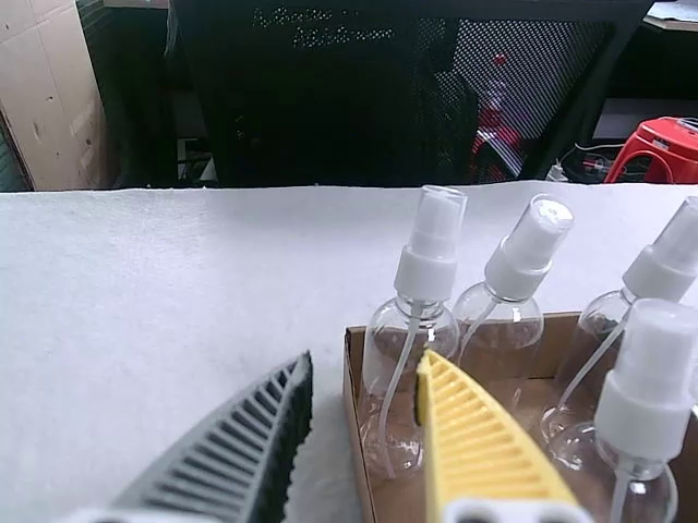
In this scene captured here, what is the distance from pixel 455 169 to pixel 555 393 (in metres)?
0.377

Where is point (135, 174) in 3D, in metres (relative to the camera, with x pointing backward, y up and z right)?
(-1.540, 0.274, -0.670)

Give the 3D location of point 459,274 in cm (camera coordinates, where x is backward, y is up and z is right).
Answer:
(-40.9, -1.0, 9.1)

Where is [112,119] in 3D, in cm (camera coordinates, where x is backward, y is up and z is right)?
(-138.8, 40.3, -66.8)

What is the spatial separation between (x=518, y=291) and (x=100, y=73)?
4.682 ft

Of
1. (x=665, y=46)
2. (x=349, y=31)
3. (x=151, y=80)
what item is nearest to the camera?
(x=349, y=31)

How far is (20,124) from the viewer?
947 mm

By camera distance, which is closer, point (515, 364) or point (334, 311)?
point (515, 364)

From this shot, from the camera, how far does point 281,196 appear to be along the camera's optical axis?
0.499 metres

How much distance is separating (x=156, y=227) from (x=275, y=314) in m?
0.162

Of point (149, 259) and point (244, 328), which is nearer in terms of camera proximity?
point (244, 328)

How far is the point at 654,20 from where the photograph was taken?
158.1 cm

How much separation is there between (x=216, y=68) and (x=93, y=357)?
0.342 m

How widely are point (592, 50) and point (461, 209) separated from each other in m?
0.430

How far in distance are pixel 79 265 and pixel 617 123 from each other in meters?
2.320

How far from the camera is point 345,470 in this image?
265 mm

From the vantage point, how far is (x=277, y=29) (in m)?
0.486

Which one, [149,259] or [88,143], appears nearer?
[149,259]

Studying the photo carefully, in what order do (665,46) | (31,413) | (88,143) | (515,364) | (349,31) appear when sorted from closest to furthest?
1. (515,364)
2. (31,413)
3. (349,31)
4. (88,143)
5. (665,46)

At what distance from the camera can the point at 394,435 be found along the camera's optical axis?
0.810ft

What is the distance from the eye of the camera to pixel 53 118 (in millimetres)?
1071

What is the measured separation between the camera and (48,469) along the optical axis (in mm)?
260

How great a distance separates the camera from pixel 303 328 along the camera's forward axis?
35.1 centimetres
